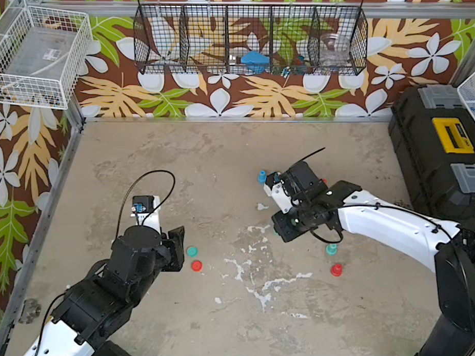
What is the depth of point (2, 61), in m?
0.823
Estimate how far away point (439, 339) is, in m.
0.582
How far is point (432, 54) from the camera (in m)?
1.085
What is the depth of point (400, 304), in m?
0.866
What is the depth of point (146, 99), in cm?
121.7
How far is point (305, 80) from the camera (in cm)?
115.5
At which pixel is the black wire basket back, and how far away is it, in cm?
(257, 33), 100.5 cm
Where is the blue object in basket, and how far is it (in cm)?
(255, 60), 96.5 cm
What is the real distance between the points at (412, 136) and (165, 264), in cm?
75.1
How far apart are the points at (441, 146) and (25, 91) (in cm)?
97.4
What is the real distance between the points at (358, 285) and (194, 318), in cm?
39.4
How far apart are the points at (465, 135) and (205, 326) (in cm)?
79.0
